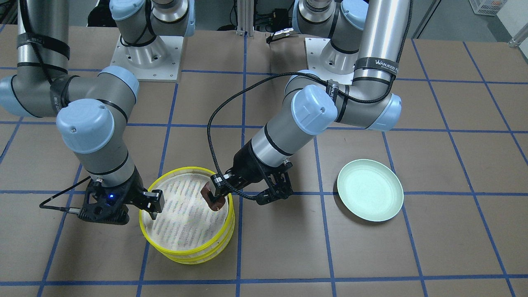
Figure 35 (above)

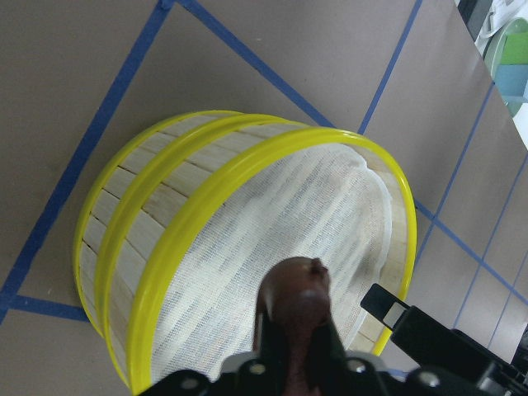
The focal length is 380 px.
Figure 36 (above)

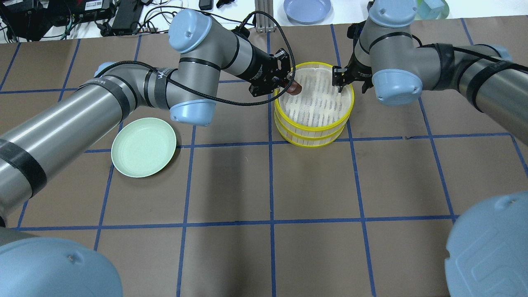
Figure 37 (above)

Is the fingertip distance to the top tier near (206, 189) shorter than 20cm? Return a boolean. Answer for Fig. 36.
true
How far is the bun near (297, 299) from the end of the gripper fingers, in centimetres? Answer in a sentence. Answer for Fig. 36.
It's 3.1cm.
